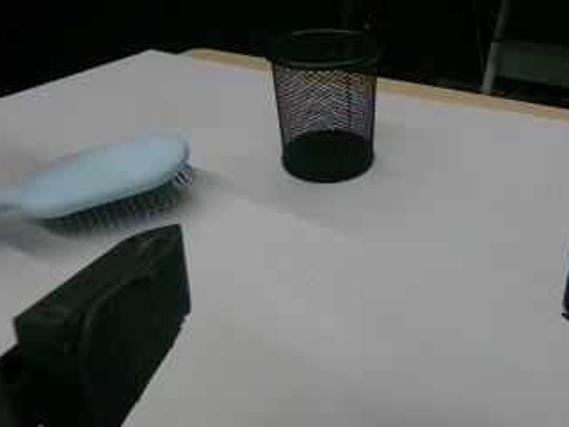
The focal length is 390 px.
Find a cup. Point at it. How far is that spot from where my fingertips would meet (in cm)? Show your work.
Where the fingertips would meet: pixel (370, 235), depth ≈ 11.2 cm
Cup: pixel (312, 120), depth ≈ 28.5 cm
Ahead = object depth - fingertip depth = 28.5 - 11.2 = 17.3 cm
Right of the fingertips ≈ -3.0 cm
Down from the fingertips ≈ -7.5 cm
Straight-line distance = √(ahead² + right² + down²) = √(17.3² + (-3.0)² + (-7.5)²) = 19.1 cm
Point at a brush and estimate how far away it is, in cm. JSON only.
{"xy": [107, 185], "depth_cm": 26.6}
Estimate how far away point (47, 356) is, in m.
0.052
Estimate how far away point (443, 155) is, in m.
0.348
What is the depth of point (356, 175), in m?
0.325
